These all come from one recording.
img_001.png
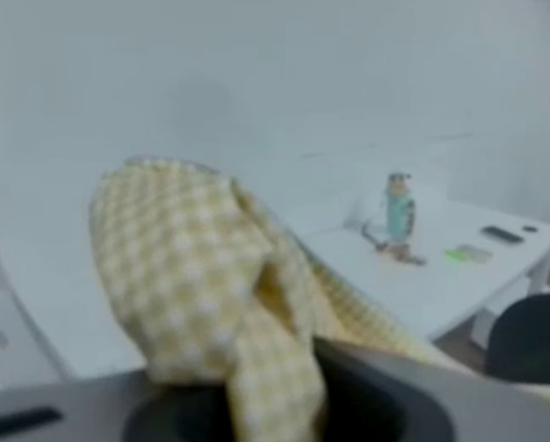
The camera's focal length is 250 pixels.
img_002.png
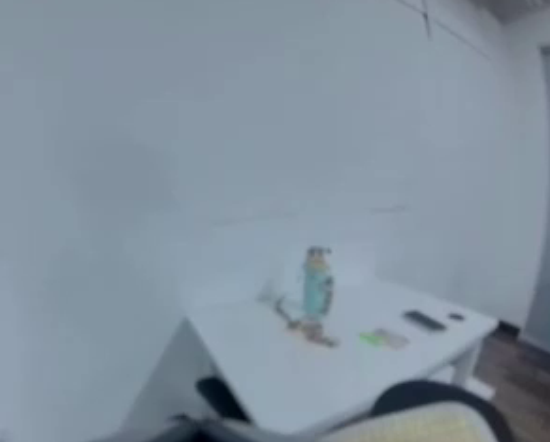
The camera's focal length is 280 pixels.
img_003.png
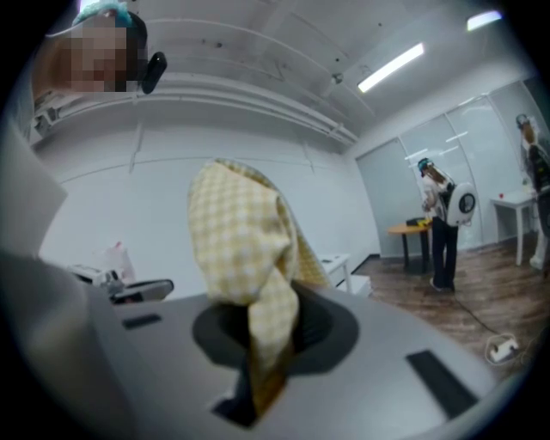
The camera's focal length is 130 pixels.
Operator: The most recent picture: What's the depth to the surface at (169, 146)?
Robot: That's 1.108 meters.
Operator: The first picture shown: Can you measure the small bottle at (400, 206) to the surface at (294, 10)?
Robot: It's about 0.798 meters.
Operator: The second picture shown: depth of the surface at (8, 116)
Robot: 0.613 meters from the camera.
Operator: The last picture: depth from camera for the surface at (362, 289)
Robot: Around 1.340 meters.
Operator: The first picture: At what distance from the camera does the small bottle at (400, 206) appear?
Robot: Looks like 0.816 meters.
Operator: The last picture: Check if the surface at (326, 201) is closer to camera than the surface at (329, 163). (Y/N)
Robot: Y
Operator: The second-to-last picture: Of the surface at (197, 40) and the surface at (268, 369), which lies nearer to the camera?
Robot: Going with the surface at (268, 369).
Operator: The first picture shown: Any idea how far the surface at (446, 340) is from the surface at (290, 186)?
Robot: About 1.246 meters apart.
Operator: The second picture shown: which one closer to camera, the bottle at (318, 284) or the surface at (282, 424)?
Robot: The surface at (282, 424) sits closer.
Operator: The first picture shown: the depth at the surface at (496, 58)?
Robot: Its depth is about 0.990 meters.
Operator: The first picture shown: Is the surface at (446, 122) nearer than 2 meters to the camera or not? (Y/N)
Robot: Y
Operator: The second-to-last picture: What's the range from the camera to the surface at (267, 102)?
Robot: It's 1.032 meters away.
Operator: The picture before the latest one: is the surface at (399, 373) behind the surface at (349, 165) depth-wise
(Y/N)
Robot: N
